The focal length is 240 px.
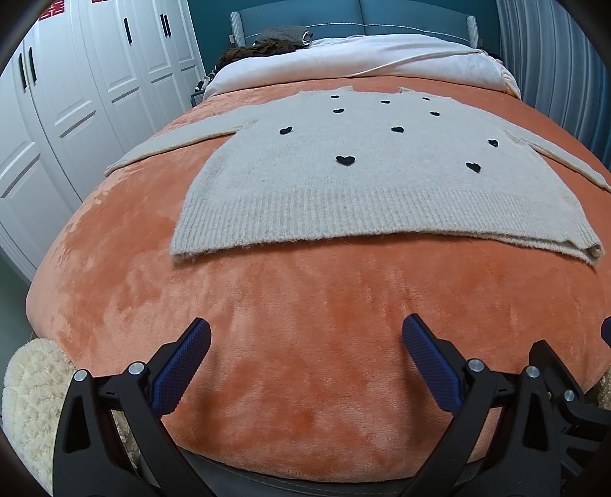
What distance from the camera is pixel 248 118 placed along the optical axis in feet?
1.28

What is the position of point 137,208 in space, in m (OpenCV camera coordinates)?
(-0.221, -0.053, 0.250)

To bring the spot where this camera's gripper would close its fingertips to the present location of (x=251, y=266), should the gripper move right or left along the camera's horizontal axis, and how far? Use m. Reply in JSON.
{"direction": "left", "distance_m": 0.037}

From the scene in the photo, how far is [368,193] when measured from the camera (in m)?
0.19

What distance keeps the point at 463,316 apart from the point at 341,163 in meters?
0.18

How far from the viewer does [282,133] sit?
0.991 feet

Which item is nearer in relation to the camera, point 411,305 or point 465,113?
point 411,305

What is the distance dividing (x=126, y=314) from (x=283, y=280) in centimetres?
13.2

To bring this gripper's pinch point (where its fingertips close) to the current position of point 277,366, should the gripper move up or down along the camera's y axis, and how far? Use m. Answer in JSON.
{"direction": "down", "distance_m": 0.027}

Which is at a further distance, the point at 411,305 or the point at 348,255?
the point at 348,255

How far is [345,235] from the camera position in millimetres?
161

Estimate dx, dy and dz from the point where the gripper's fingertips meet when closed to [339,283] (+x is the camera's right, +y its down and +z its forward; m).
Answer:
(0.022, -0.013, 0.012)

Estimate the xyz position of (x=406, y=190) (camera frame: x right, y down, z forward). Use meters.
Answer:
(0.088, -0.049, 0.185)

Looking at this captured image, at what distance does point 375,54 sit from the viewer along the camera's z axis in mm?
691

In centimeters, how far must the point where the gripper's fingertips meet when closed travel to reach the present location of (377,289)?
4.5

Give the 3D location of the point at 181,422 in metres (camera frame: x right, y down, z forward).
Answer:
(-0.068, 0.097, 0.090)

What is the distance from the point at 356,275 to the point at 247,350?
80 mm

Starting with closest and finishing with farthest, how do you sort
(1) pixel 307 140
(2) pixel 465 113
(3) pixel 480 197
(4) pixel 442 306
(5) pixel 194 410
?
(5) pixel 194 410 → (4) pixel 442 306 → (3) pixel 480 197 → (1) pixel 307 140 → (2) pixel 465 113

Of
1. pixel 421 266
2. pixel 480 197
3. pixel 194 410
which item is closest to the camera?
pixel 194 410

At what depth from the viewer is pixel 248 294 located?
14.5 cm

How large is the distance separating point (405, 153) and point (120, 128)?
1380 mm

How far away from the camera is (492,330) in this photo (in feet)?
0.33

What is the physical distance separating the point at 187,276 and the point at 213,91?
1024 millimetres

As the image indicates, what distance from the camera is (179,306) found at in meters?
0.14

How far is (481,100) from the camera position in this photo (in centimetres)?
52.5

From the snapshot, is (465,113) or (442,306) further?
(465,113)

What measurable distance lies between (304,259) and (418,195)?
0.366 ft
